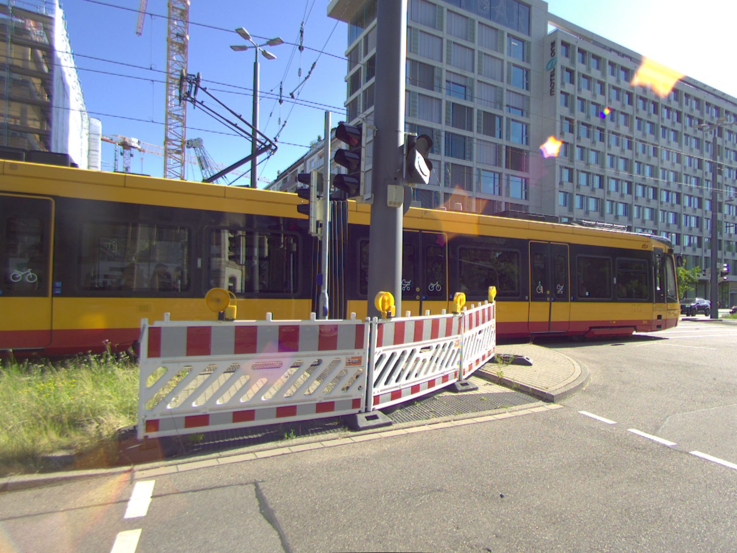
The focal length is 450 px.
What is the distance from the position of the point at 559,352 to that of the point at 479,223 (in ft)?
12.7

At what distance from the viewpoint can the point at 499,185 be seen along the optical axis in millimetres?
50258

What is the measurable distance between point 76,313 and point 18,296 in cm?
82

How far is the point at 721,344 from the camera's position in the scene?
447 inches

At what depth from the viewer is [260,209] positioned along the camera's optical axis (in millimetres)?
9133

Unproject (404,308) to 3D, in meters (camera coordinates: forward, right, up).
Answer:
(10.36, 0.82, -0.70)

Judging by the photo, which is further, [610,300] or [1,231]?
[610,300]

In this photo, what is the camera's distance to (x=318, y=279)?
819 cm

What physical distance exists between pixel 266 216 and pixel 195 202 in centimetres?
133

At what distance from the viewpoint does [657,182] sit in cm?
6120

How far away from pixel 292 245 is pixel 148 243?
8.64 feet

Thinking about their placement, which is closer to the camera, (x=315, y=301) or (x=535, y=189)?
(x=315, y=301)

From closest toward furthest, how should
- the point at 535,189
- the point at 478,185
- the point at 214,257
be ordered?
the point at 214,257, the point at 478,185, the point at 535,189

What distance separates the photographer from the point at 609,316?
13.3 metres

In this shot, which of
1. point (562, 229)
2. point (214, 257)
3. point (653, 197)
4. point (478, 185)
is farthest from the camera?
point (653, 197)

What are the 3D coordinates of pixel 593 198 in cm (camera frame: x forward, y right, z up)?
(5522, 2790, 930)

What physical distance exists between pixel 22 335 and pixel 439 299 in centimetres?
792

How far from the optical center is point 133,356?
8.05 metres

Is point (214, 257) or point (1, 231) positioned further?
point (214, 257)

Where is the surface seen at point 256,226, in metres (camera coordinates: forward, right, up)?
(9.06, -2.20, 0.95)

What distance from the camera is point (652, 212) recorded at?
2389 inches

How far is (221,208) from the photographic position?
8.82 m

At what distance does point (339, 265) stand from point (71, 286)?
479 cm
